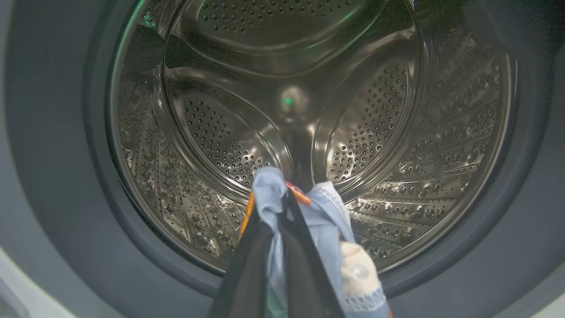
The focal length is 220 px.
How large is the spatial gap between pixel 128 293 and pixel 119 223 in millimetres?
51

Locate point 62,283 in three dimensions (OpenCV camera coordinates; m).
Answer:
(-0.117, 0.069, 0.111)

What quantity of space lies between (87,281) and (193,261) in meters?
0.097

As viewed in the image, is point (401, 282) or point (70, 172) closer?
point (70, 172)

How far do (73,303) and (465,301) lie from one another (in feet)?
0.818

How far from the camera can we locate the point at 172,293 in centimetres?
17.8

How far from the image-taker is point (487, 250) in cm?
15.2

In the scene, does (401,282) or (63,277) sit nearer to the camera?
(63,277)

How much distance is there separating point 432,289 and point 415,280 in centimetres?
1.6

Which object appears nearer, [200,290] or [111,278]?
[111,278]

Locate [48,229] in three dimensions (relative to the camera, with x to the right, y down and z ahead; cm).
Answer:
(-12.2, 3.9, 11.0)

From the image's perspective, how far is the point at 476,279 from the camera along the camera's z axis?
0.150 m

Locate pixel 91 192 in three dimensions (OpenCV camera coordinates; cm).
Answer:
(-12.9, 2.6, 14.6)

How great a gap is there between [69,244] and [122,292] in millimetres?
49

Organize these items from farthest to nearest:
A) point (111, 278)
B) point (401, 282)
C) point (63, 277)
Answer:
point (401, 282) → point (111, 278) → point (63, 277)

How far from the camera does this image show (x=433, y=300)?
0.549 ft

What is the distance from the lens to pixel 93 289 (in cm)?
12.7

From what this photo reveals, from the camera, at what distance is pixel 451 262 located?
172 millimetres

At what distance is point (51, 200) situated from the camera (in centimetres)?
11.3

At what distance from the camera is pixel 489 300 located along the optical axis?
0.456 ft

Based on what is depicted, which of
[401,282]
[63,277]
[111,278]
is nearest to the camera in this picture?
[63,277]

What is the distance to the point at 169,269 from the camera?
193 mm

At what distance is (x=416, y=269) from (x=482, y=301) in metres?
0.054
